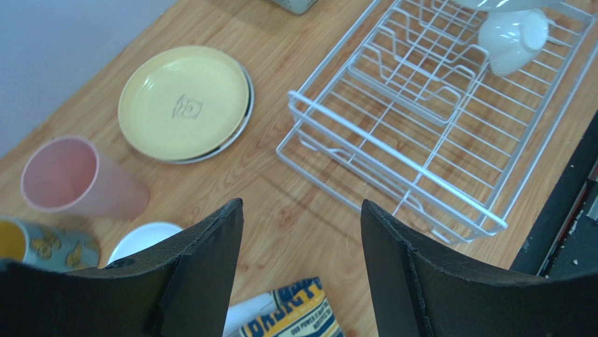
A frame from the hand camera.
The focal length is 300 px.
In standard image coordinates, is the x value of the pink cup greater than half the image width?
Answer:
no
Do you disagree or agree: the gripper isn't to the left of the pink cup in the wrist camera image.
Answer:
agree
